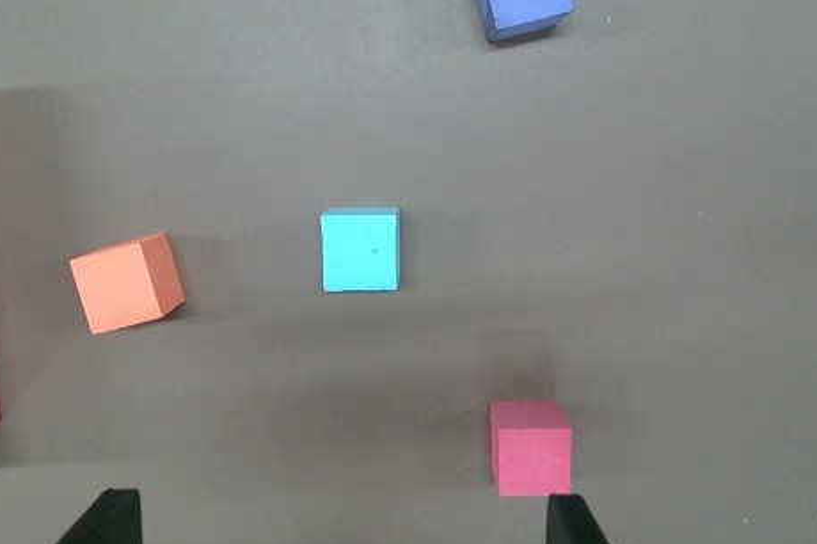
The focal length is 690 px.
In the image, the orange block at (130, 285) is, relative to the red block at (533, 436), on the left.
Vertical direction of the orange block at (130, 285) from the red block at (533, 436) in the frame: up
